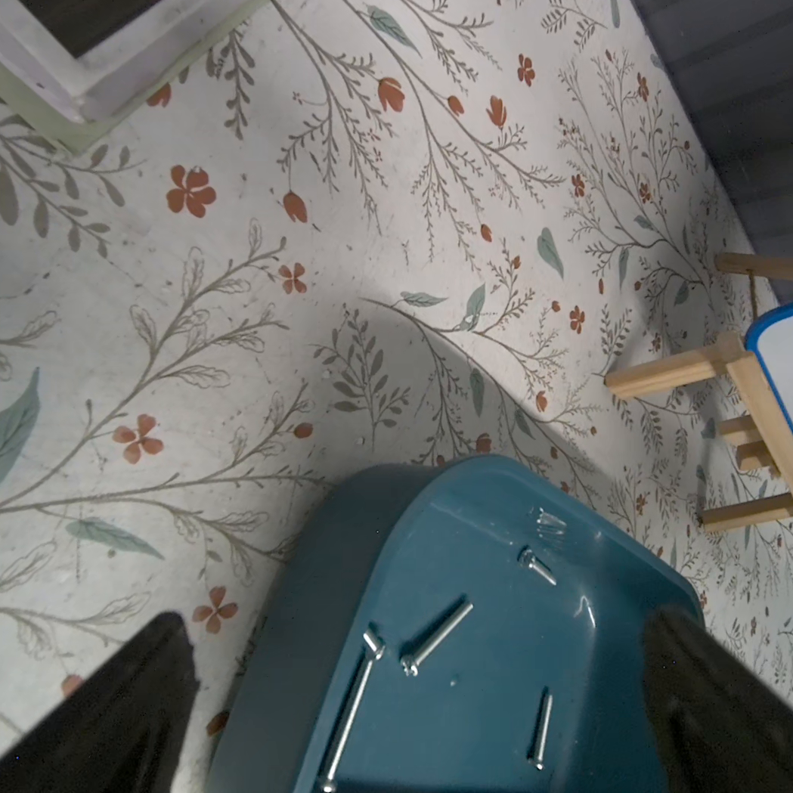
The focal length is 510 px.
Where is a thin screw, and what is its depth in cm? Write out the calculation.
Pixel: (410, 661)
Opposite edges: (405, 671), (465, 600)
Apparent span = √((465 − 405)² + (671 − 600)²) = 93 px
Physical span ≈ 4.0 cm
Depth = focal length × physical span / apparent span = 510 × 4.0 / 93 = 21.9 cm
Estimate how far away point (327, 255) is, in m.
0.21
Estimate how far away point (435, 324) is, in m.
0.24
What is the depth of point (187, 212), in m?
0.17
